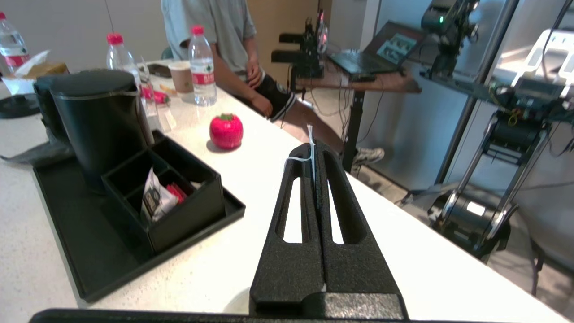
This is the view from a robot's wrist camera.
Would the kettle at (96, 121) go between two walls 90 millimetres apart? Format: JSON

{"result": false}

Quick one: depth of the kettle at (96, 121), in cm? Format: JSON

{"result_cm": 43.3}

